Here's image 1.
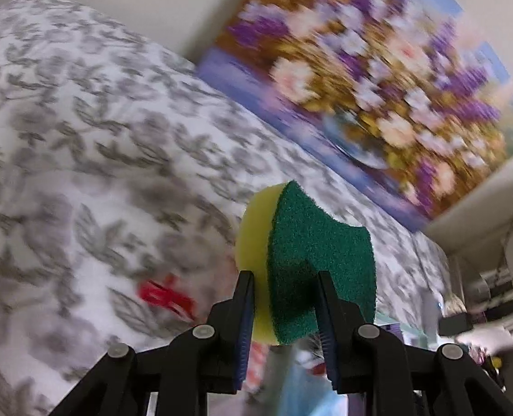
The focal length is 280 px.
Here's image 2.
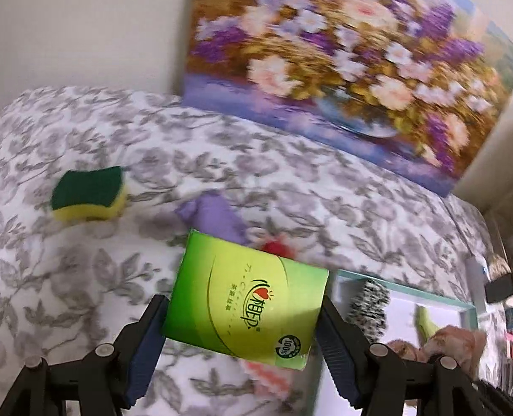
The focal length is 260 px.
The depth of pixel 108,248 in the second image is 26.0 centimeters.
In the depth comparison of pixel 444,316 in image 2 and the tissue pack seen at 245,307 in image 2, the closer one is the tissue pack seen at 245,307 in image 2.
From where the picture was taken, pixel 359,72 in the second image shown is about 35.7 centimeters away.
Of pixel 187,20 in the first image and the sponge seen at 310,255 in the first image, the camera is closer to the sponge seen at 310,255 in the first image.
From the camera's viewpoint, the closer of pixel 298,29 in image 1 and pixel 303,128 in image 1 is pixel 298,29 in image 1.
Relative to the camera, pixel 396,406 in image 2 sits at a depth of 4.6 centimeters.
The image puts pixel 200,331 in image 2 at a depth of 9.0 centimeters.
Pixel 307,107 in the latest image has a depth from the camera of 42.0 centimeters.
